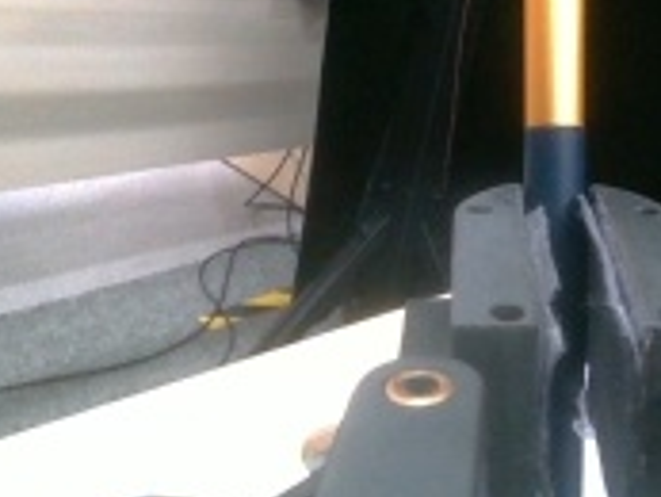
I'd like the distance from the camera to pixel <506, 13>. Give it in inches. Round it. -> That's 52 in.
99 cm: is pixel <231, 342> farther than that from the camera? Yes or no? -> Yes
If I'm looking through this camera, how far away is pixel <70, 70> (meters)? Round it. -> I'd say 1.47 m.
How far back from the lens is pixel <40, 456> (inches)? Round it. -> Pixel <40, 456> sits about 14 in away.
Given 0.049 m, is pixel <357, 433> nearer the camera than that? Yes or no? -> No
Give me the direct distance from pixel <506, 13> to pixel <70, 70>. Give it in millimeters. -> 733 mm
